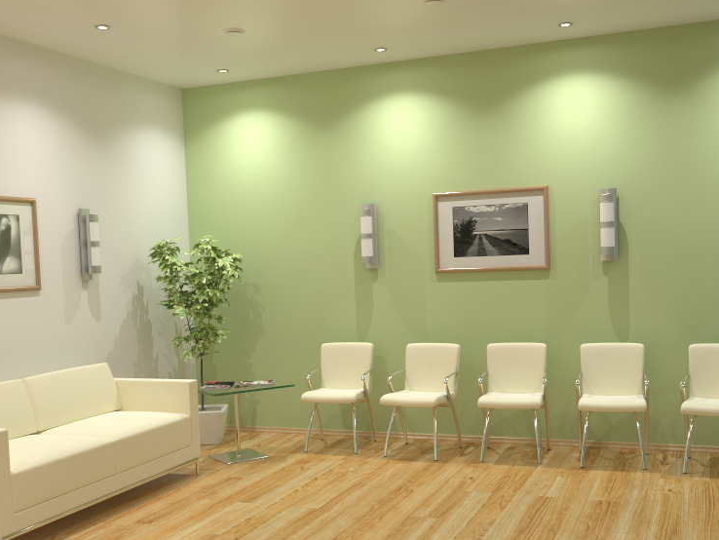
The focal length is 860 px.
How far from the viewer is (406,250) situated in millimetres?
7694

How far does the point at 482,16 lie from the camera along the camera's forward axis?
20.9ft

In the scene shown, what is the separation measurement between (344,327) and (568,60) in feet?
9.85

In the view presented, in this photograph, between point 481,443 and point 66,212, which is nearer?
point 66,212

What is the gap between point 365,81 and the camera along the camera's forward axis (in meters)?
7.80

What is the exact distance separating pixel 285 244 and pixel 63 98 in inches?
92.0

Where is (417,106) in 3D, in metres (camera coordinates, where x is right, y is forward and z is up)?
(0.51, 7.62, 1.42)

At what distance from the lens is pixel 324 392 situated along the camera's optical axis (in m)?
7.36

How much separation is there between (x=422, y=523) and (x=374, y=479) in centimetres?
115

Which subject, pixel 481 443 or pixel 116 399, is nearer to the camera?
pixel 116 399

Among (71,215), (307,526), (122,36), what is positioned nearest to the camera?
(307,526)

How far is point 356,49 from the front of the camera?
7.20 m

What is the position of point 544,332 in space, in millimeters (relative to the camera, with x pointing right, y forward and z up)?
(1551, 7255, -530)

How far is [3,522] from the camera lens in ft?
15.7

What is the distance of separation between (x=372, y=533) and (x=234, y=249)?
3.95 m

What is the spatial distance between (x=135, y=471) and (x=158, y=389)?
0.89 metres

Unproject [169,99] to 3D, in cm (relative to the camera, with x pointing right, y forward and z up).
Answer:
(-182, 831, 162)

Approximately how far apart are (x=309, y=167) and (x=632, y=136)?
112 inches

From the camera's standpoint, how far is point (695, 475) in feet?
20.1

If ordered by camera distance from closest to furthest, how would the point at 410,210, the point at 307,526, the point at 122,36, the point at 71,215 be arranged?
the point at 307,526
the point at 122,36
the point at 71,215
the point at 410,210

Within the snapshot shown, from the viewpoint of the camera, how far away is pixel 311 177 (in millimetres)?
8021

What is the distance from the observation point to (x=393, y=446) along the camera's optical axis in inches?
291

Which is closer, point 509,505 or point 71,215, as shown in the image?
point 509,505
